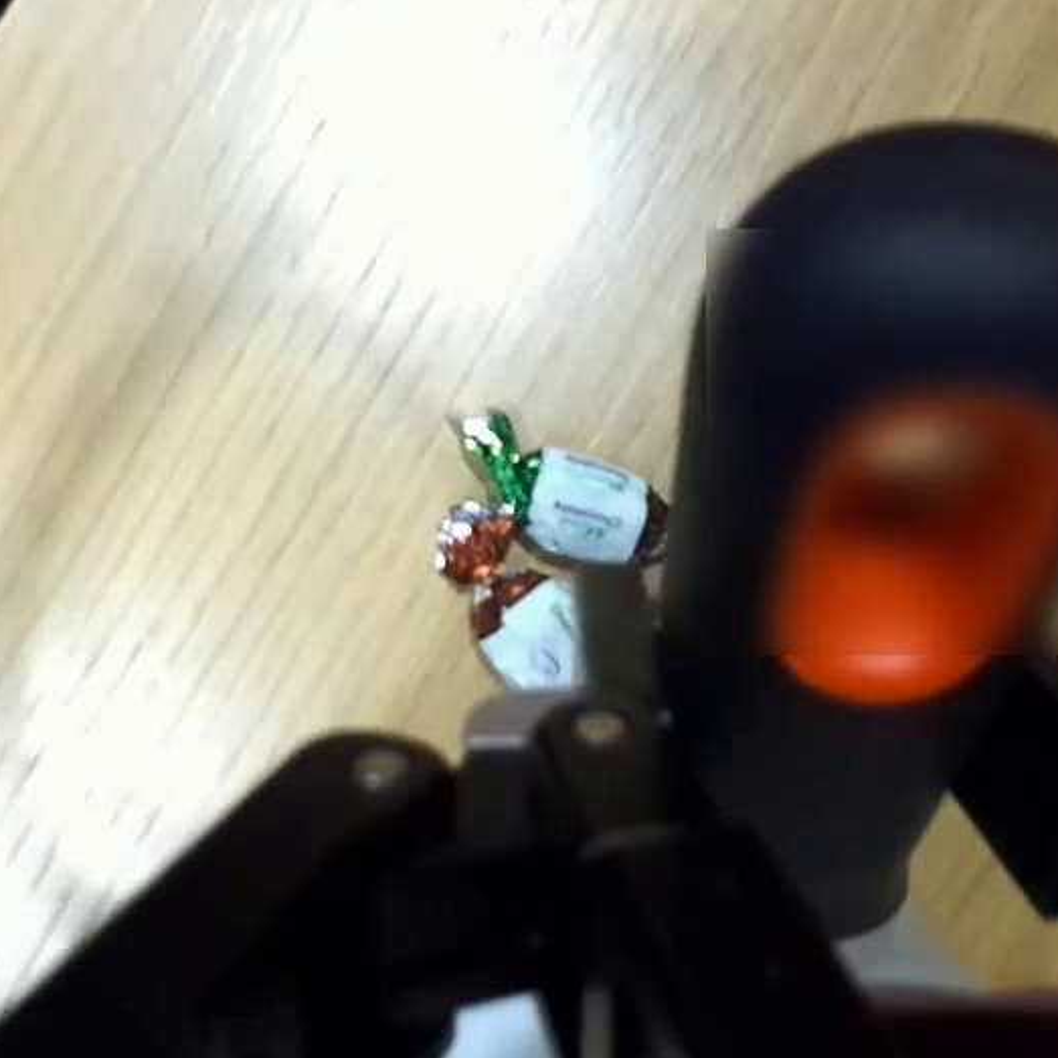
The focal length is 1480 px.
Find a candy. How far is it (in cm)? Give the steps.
Position in the image: (591, 512)
Edges: (532, 547), (576, 453)
Size in the image = sqrt((576 - 532)**2 + (547 - 453)**2) = 104 px
True size ~ 2.0 cm
Distance from the camera = focal length * true size / size in the image = 1480 * 2.0 / 104 = 28.5 cm
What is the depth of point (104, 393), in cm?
29.3
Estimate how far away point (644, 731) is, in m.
0.13
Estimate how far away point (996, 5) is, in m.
0.31
